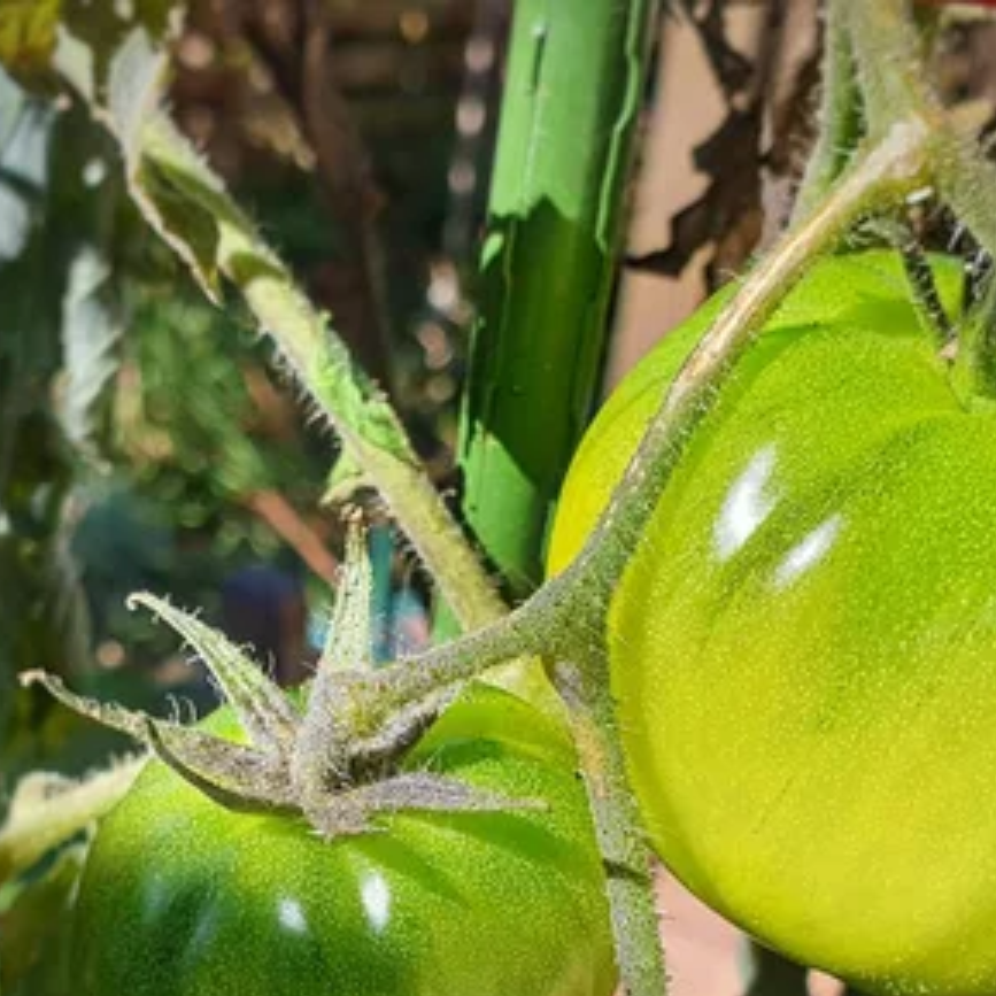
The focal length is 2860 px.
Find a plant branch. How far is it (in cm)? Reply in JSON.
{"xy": [291, 325], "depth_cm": 31.6}
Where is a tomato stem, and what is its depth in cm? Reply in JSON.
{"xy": [656, 453], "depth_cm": 25.8}
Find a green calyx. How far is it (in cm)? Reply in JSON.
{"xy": [294, 728], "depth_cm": 27.6}
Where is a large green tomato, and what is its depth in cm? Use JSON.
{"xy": [949, 666], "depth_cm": 26.2}
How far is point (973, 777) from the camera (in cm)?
26.4
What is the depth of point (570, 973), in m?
0.280
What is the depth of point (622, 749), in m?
0.273
